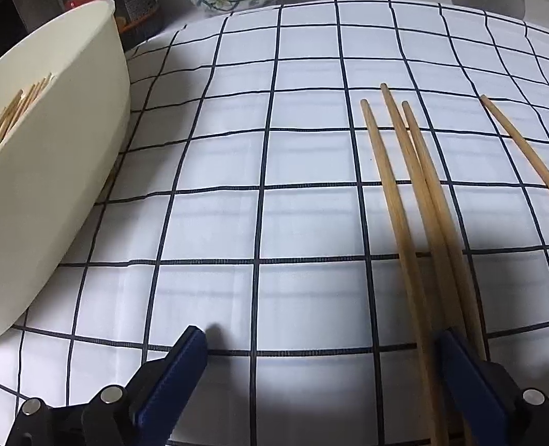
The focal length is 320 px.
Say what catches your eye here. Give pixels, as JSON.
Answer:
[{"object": "cream-coloured oval plastic tub", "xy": [38, 188]}]

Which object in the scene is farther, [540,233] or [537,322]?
[540,233]

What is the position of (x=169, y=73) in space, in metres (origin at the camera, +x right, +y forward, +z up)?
(-0.086, 0.225, 0.119)

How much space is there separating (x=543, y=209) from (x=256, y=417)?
6.95 inches

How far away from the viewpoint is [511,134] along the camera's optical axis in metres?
0.16

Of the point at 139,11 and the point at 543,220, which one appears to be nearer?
the point at 543,220

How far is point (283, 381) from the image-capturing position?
0.11m

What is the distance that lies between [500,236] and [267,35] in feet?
0.72

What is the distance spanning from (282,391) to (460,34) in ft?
0.97

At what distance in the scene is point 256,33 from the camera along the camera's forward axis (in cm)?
22.6

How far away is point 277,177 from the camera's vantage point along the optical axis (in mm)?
159

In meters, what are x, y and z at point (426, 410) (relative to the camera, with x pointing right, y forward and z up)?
(0.055, 0.095, -0.071)

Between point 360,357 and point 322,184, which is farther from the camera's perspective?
point 322,184

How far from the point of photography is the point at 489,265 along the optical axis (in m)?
0.12

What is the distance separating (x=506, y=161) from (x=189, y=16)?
355 mm

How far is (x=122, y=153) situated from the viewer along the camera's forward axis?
19.0cm

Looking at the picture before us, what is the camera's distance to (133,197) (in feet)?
0.55

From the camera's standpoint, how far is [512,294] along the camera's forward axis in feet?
0.36
